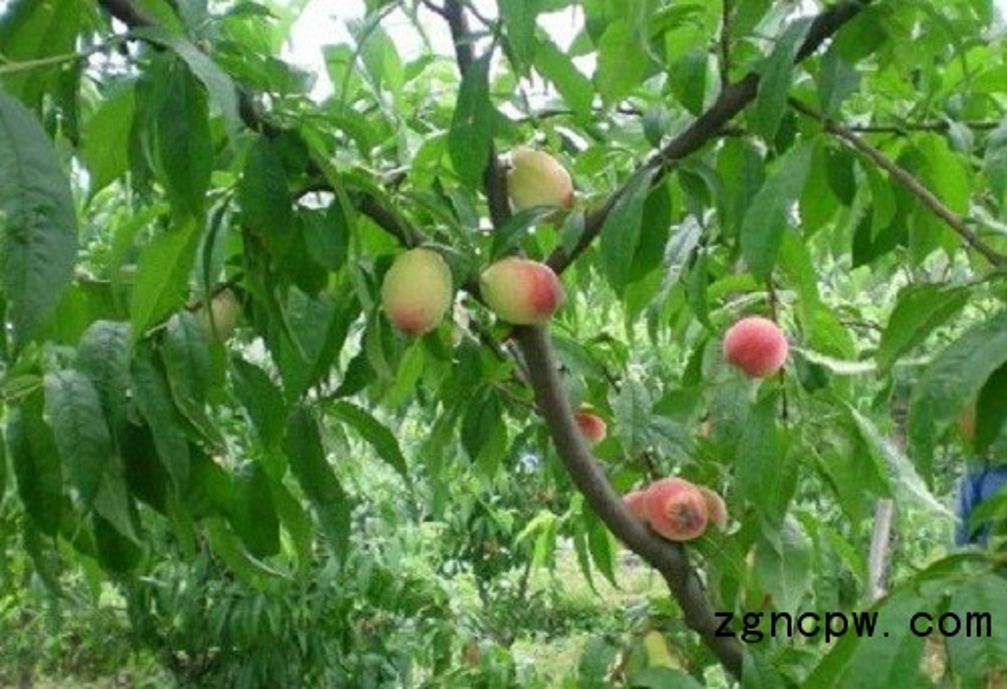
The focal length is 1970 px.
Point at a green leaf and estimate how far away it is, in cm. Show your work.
Position in the image: (188, 156)
Edge pixels: (178, 69), (188, 218)
Size in the image = √((188 - 178)² + (218 - 69)²) = 149 px
True size ≈ 9.2 cm
Distance from the camera = focal length · true size / size in the image = 1970 · 9.2 / 149 = 121.6 cm
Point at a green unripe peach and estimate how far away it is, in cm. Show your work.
Position in the image: (417, 291)
Edge pixels: (409, 333), (423, 248)
Size in the image = √((423 - 409)² + (333 - 248)²) = 86 px
True size ≈ 6.2 cm
Distance from the camera = focal length · true size / size in the image = 1970 · 6.2 / 86 = 142.0 cm
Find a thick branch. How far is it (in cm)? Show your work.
Position in the image: (615, 504)
Edge pixels: (518, 331), (736, 673)
Size in the image = √((736 - 518)² + (673 - 331)²) = 406 px
True size ≈ 32.8 cm
Distance from the camera = focal length · true size / size in the image = 1970 · 32.8 / 406 = 159.2 cm
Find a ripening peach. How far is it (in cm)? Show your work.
Position in the image: (522, 291)
Edge pixels: (480, 279), (562, 301)
Size in the image = √((562 - 480)² + (301 - 279)²) = 85 px
True size ≈ 6.4 cm
Distance from the camera = focal length · true size / size in the image = 1970 · 6.4 / 85 = 148.3 cm
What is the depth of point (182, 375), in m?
1.351
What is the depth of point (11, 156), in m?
1.017
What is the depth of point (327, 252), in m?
1.327
